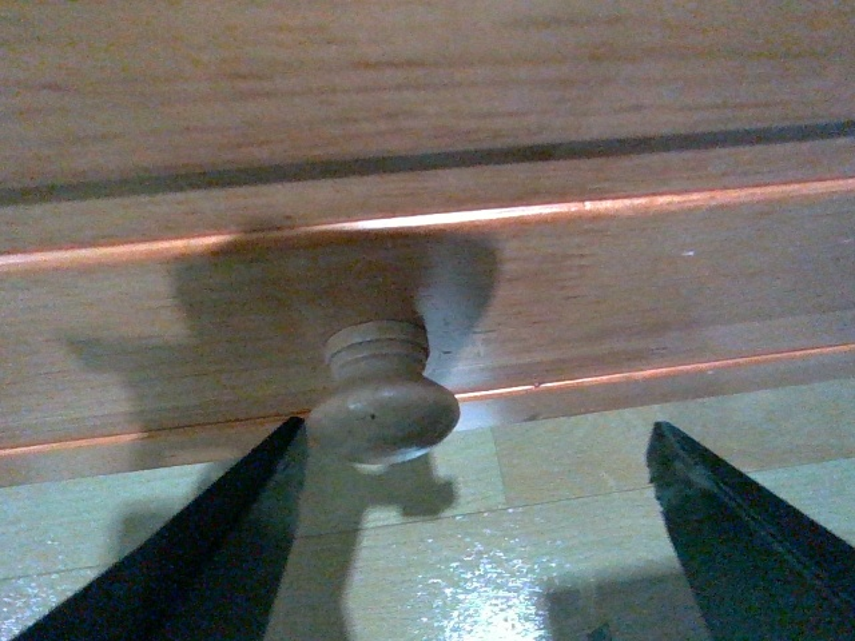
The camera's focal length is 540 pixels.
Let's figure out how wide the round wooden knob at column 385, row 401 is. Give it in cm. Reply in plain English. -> In reality, the round wooden knob at column 385, row 401 is 2 centimetres wide.
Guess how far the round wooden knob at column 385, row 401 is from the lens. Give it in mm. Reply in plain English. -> Relative to the camera, the round wooden knob at column 385, row 401 sits at a depth of 79 millimetres.
